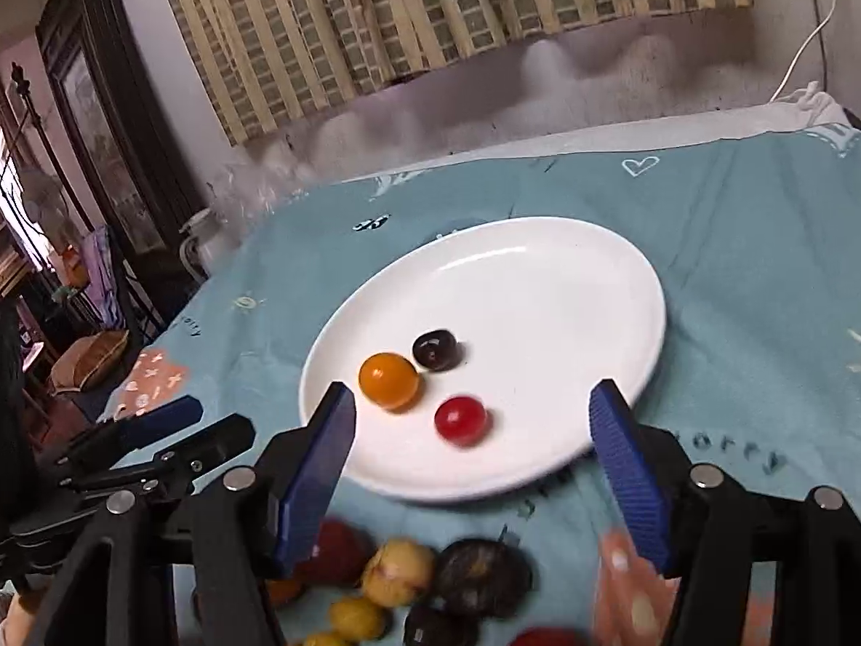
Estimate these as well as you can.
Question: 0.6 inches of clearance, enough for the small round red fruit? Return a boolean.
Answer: false

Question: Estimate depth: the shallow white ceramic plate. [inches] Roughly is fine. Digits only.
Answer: 14

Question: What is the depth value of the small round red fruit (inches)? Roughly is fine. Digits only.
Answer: 9

